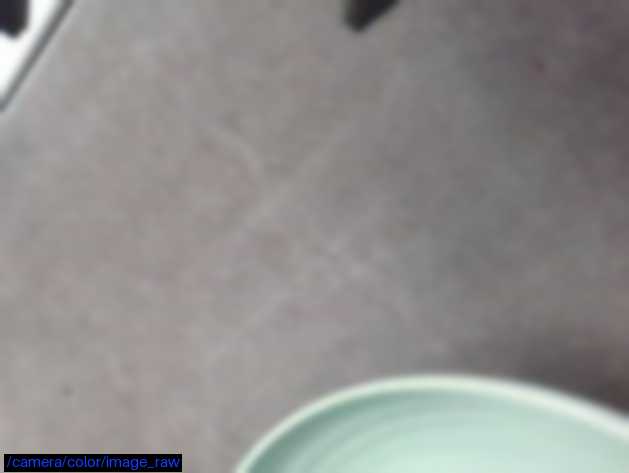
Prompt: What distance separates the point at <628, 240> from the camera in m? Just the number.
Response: 0.331

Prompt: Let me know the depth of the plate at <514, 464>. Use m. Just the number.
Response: 0.323

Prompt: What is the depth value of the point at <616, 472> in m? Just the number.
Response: 0.301

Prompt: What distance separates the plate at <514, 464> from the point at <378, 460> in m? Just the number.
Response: 0.047

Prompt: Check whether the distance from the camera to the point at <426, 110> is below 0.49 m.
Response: Yes.

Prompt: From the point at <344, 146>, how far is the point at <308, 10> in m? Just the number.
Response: 0.053

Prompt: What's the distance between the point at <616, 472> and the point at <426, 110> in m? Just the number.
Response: 0.134

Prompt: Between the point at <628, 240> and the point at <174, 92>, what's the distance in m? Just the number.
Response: 0.175

